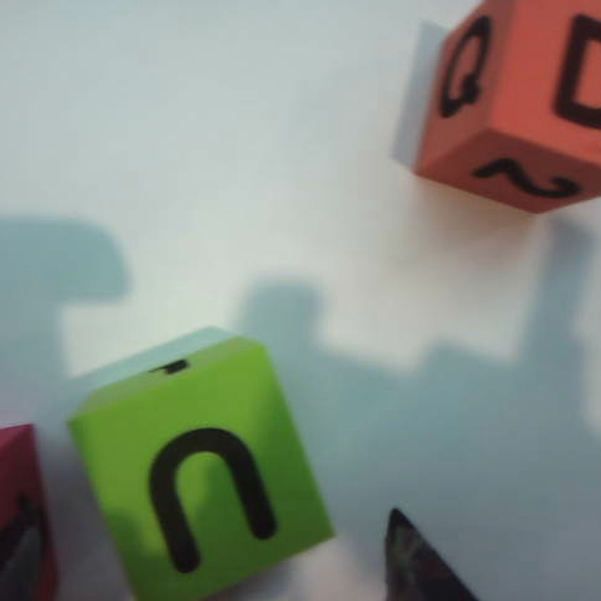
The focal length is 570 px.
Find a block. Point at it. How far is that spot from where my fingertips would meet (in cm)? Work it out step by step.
Where the fingertips would meet: pixel (213, 529), depth ≈ 9.5 cm
Block: pixel (189, 445), depth ≈ 13.7 cm
Ahead = object depth - fingertip depth = 13.7 - 9.5 = 4.2 cm
Right of the fingertips ≈ -1.0 cm
Down from the fingertips ≈ -0.3 cm
Distance = sqrt(ahead^2 + right^2 + down^2) = sqrt(4.2^2 + (-1.0)^2 + (-0.3)^2) = 4.3 cm
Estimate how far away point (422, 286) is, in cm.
20.2
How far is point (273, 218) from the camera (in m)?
0.193
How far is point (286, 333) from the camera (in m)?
0.193
